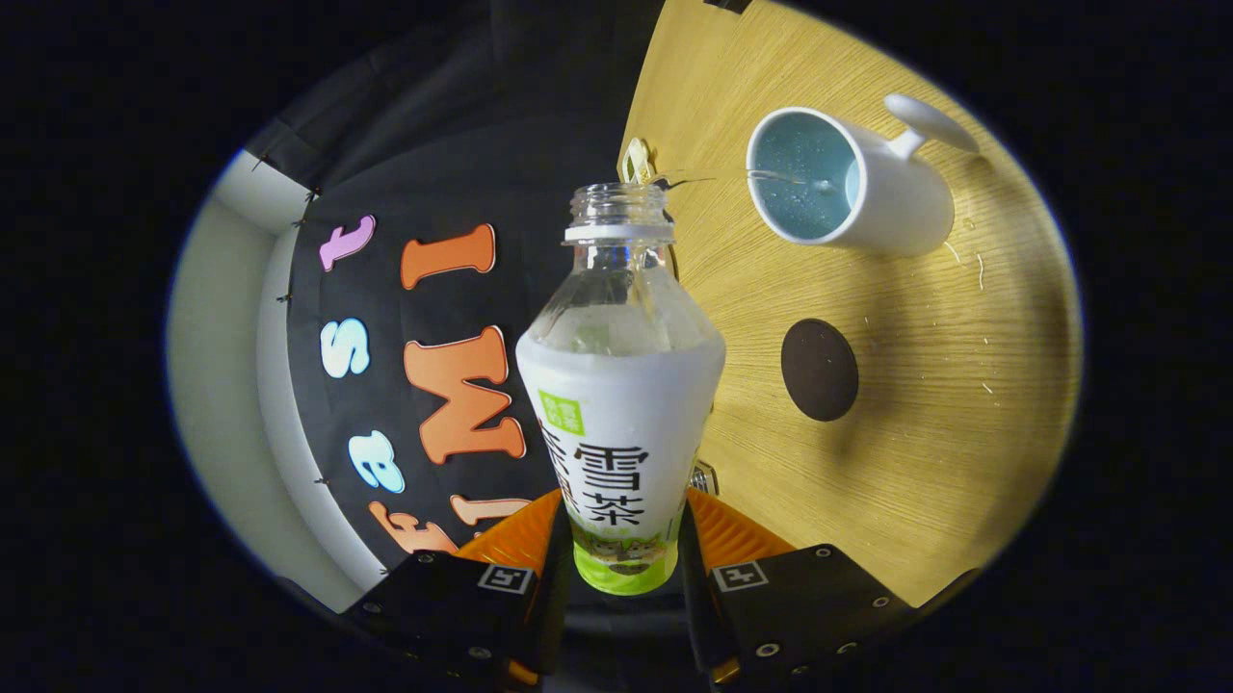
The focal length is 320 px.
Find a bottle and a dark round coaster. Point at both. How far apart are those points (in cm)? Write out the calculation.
Bottle: at (618, 352), depth: about 7.0 cm
Dark round coaster: at (815, 357), depth: about 25.1 cm
Difference across the image: about 17.6 cm
Depth difference = 25.1 - 7.0 = 18.1 cm
Total distance = sqrt(difference across the image^2 + depth difference^2) = sqrt(17.6^2 + 18.1^2) = 25.2 cm
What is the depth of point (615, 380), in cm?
6.9
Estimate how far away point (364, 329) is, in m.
0.706
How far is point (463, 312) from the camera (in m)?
0.732
